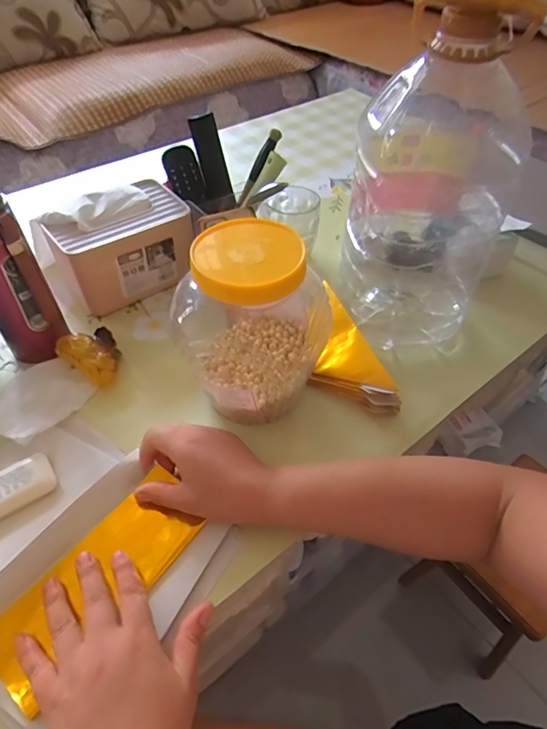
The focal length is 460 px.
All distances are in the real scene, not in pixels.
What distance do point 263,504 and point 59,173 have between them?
118.1 centimetres

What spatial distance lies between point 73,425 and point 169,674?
26.3cm

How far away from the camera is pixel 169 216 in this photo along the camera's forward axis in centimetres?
59.7

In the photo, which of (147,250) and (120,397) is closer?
(120,397)

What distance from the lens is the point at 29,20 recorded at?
1369mm

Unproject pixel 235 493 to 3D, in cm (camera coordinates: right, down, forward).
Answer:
(-3.2, 10.8, 38.9)

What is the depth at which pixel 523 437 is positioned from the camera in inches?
49.44

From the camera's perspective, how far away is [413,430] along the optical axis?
496 mm

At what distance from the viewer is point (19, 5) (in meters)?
1.35

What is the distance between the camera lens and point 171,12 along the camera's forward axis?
1602 millimetres

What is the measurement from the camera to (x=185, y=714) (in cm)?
30.8

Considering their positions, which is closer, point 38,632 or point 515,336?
point 38,632

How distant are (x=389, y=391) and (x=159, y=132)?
1.21 metres

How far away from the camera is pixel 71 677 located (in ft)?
1.01

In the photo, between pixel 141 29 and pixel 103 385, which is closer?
pixel 103 385

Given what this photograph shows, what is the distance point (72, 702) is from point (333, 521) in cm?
21.6

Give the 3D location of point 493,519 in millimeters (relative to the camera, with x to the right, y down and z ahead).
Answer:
(174, 123, 363)

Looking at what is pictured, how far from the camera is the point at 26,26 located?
1.36m

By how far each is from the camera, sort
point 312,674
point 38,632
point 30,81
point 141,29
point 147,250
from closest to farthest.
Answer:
point 38,632 → point 147,250 → point 312,674 → point 30,81 → point 141,29

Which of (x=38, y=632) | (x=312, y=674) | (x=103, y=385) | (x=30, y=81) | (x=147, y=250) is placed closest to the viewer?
(x=38, y=632)

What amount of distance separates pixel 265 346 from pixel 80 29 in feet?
5.13

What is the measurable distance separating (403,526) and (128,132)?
130.9cm

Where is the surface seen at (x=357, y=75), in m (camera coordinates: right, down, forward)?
(0.271, -0.939, 1.489)
